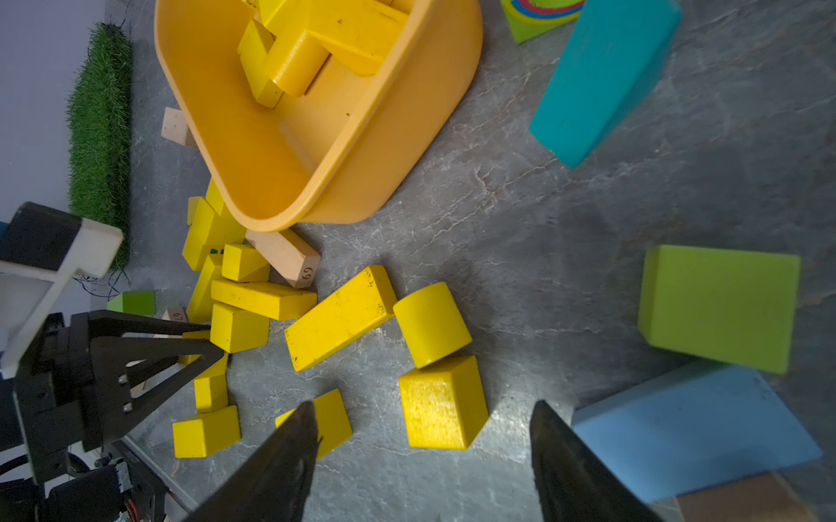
Aligning the TCP with the light blue block at (x=692, y=433) requires a shift to the right.
Of the green block at (x=719, y=307) and the yellow block at (x=443, y=401), the manipulator's fingertips sit nearer to the yellow block.
Before approaching the cylinder at (x=432, y=322), the arm must first move 0.5 centimetres to the right and 0.0 centimetres up.
In tool coordinates, the vertical delta from the gripper's pointing axis to the light blue block at (x=692, y=433) is 0.5 centimetres down.
Looking through the camera, the cylinder at (x=432, y=322) is about 13.6 centimetres away.
The camera is separated from the light blue block at (x=692, y=433) by 9.7 centimetres.
